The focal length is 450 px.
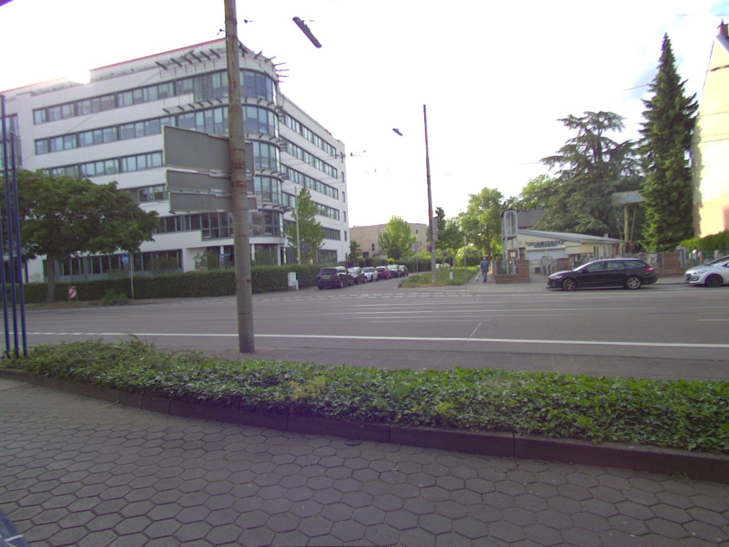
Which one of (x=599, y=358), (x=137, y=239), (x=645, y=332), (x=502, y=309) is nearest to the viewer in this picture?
(x=599, y=358)

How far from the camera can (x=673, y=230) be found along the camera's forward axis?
40.4m

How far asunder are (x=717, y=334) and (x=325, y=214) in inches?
2254

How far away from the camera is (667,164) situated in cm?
3890

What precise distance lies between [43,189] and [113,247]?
5.46 metres

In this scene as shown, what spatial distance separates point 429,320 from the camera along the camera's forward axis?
44.9ft

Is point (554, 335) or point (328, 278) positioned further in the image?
point (328, 278)

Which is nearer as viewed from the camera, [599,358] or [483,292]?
[599,358]

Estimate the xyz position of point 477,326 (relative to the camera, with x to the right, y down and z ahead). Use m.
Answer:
(2.93, 1.35, 12.10)

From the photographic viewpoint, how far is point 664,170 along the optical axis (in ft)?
133

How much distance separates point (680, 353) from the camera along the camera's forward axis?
821cm

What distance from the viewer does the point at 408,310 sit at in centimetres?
1686

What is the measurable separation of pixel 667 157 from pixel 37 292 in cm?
5341

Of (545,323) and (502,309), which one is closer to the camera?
(545,323)

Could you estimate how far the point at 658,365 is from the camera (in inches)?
275

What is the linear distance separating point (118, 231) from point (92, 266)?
18948 millimetres

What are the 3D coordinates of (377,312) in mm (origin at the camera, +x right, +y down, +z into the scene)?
(445, 1388, 16639)

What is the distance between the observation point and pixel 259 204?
10064mm

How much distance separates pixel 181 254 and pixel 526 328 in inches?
1457

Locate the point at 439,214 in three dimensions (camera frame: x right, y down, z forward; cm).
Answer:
(647, -504, 3994)

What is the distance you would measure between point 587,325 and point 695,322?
2342mm

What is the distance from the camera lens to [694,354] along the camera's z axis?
8.06 m

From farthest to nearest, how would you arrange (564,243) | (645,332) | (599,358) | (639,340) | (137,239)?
(564,243) > (137,239) > (645,332) > (639,340) > (599,358)
